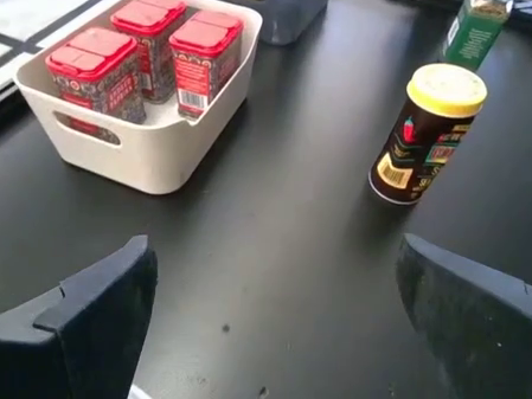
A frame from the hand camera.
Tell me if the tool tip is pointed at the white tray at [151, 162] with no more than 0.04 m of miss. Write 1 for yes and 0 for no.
0

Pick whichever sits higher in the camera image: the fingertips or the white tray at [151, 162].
The white tray at [151, 162].

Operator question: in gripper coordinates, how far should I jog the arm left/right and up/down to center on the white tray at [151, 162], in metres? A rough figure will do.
Left 0.08 m, then down 0.02 m.

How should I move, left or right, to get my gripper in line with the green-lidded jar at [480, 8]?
Right.

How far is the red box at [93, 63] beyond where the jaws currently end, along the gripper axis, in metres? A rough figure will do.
Approximately 0.21 m.

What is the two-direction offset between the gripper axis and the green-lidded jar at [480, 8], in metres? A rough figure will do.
Right 0.25 m, then up 0.10 m.

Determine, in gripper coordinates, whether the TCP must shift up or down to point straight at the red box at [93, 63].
Up.

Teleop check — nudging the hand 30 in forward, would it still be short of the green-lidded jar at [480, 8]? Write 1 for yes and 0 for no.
0

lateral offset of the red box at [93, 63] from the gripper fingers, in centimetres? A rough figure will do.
Left 12 cm.

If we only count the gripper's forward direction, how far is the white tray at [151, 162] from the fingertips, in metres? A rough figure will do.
Approximately 0.18 m.

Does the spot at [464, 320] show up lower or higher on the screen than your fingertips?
Lower.

